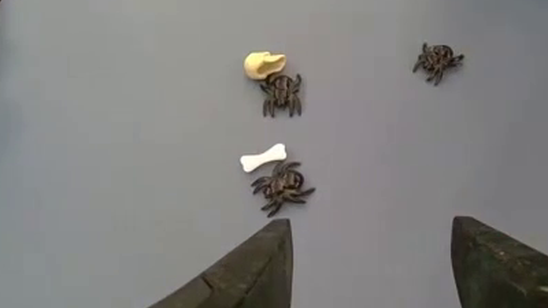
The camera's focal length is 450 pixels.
Prompt: Turning the photo 90 degrees so its right edge becomes the bottom, would the cream skull be above or below the gripper?
Response: above

Prompt: With pixel rows counted downward from the top edge, which has the larger row number, the white bone or the cream skull?
Response: the white bone

